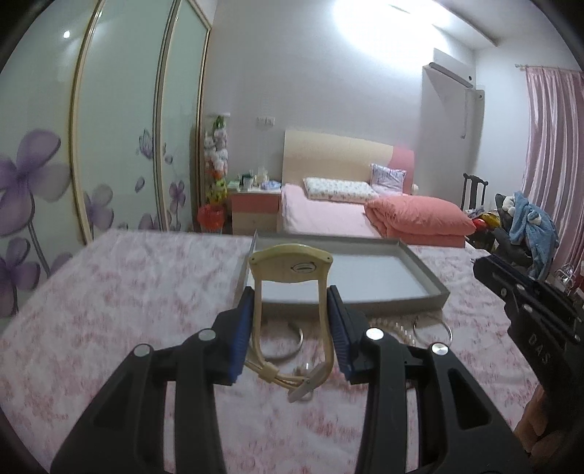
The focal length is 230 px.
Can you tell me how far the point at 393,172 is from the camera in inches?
83.66

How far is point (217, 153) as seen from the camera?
189.9cm

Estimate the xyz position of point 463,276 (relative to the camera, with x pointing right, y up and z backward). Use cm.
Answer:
(39.4, -9.0, -39.8)

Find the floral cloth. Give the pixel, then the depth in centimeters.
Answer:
[128,291], 28.0 centimeters

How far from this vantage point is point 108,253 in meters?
0.365

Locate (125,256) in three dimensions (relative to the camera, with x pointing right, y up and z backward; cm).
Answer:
(-33.9, -3.9, -36.6)

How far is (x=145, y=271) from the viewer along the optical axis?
337 millimetres

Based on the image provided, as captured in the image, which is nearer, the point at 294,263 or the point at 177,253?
the point at 294,263

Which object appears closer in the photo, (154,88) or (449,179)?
(154,88)

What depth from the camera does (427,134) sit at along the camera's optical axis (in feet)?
6.921

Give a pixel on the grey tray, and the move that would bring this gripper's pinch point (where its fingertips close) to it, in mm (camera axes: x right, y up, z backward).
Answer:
[420, 266], offset (253, -21, -256)

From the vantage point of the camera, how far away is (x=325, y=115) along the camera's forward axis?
2.010 m

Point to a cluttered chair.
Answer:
(522, 222)

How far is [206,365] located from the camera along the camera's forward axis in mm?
60

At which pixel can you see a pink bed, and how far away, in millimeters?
[329, 215], 1559 millimeters

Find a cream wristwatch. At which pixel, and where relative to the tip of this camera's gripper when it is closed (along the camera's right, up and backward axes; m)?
(291, 266), offset (0.000, 0.019, 0.010)

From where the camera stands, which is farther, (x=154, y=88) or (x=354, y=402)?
(x=154, y=88)

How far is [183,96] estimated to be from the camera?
144.8 cm

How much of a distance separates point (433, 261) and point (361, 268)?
0.693 ft

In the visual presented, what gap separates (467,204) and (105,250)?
10.183ft

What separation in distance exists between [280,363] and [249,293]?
0.155 meters

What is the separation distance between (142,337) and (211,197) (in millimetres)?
1999
